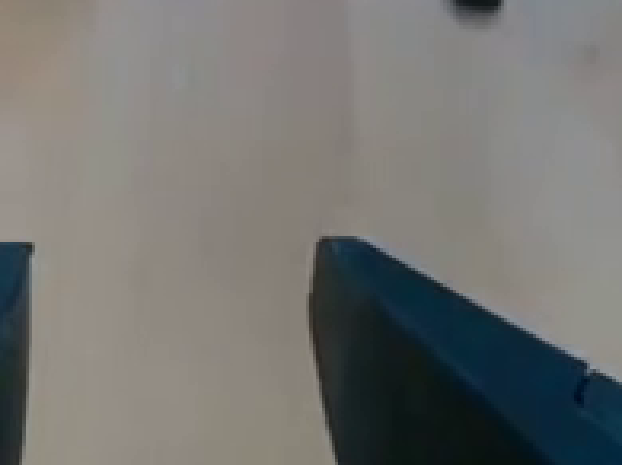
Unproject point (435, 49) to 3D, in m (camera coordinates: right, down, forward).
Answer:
(0.043, -0.067, 0.386)

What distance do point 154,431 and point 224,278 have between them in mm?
53

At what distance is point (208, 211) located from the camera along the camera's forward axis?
1.109 ft

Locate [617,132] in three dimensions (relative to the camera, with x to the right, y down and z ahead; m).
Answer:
(0.104, -0.036, 0.389)

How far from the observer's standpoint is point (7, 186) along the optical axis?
0.323 metres

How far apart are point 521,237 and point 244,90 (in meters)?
0.103

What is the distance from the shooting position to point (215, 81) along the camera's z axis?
358 mm

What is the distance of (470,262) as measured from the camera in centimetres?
35.4

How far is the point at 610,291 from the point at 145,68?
0.550 feet

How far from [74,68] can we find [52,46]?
0.012 metres

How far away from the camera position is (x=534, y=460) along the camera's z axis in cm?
7.2

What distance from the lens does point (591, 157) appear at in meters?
0.382

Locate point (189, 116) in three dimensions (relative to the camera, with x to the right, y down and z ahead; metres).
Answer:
(-0.041, -0.039, 0.350)

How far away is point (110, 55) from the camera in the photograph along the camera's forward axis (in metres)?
0.352

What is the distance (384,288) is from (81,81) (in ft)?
0.874

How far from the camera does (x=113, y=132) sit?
1.116 ft

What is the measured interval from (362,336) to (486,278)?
25.7 cm

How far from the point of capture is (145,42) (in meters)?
0.357
